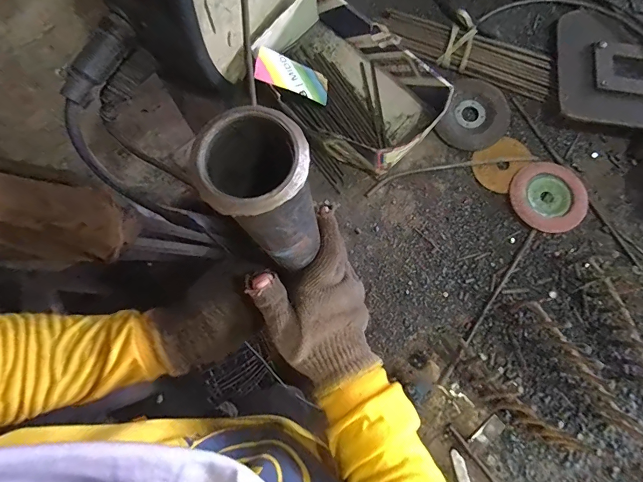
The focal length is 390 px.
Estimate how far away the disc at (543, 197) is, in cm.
47.8
